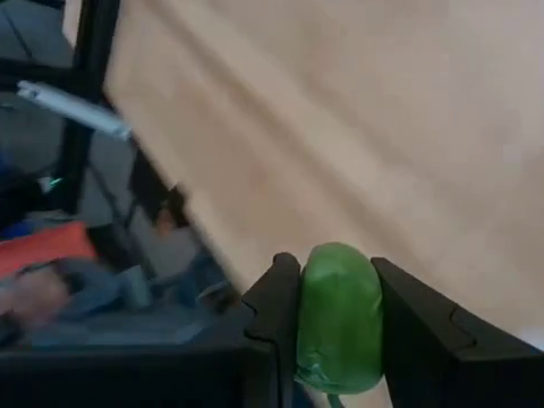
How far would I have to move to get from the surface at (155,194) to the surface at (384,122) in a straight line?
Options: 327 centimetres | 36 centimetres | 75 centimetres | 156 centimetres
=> 36 centimetres
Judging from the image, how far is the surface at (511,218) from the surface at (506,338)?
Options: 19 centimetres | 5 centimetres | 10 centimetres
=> 19 centimetres
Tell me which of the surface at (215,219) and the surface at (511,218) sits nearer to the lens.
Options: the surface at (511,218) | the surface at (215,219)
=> the surface at (511,218)
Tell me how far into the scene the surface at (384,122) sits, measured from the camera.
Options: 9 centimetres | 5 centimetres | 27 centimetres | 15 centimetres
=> 27 centimetres
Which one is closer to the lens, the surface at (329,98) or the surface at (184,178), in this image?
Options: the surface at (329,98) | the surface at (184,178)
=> the surface at (329,98)
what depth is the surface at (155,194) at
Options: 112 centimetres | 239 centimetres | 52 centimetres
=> 52 centimetres
